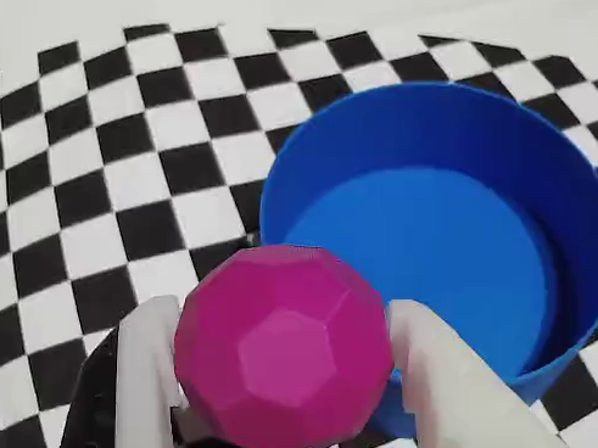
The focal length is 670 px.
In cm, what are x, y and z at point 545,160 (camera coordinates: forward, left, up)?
(19.8, -7.7, 2.0)

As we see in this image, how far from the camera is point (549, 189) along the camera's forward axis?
0.666 feet

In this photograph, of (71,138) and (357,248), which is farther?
(71,138)

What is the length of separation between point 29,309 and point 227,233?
0.071 m

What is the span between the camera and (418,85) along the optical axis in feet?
0.654

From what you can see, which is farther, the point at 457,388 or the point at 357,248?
the point at 357,248

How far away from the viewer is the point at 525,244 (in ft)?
0.697

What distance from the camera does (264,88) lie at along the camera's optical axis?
0.833ft

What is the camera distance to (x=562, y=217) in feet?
0.660

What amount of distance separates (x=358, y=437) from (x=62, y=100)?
0.170 m

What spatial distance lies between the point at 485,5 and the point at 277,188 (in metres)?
0.162

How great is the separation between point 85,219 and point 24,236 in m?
0.024

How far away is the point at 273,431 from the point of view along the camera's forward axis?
10.2 cm

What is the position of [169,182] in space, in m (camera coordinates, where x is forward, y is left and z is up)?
(0.224, 0.044, 0.014)

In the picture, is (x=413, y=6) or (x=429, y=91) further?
(x=413, y=6)

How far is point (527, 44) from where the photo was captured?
269 millimetres

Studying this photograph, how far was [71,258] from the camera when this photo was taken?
20.6 cm

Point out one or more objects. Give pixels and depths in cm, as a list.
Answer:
- ball [283,346]: 10.1 cm
